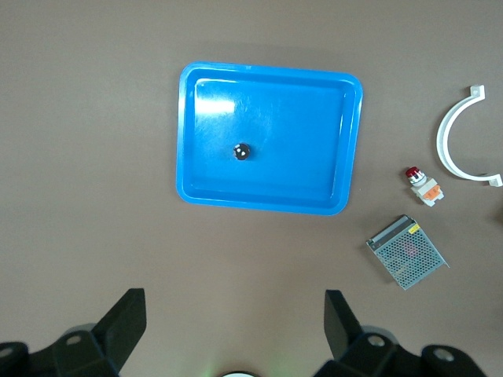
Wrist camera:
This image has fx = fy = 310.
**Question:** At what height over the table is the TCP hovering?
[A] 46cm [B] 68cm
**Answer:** [A] 46cm

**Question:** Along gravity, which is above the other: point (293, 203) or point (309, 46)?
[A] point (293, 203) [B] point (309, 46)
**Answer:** [A] point (293, 203)

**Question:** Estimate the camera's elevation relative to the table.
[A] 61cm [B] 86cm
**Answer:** [A] 61cm

